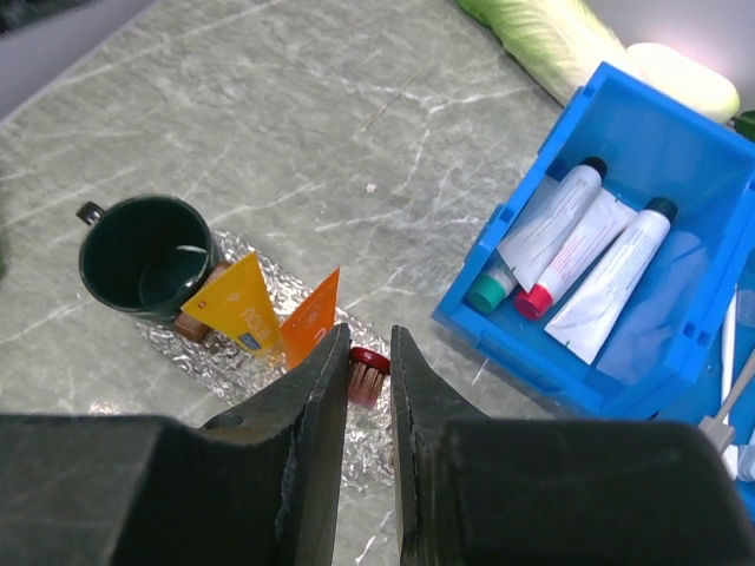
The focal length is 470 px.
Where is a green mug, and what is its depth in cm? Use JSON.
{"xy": [148, 254], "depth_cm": 38.5}
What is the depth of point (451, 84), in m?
0.50
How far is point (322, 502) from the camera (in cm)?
8.3
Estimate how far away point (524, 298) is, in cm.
39.0
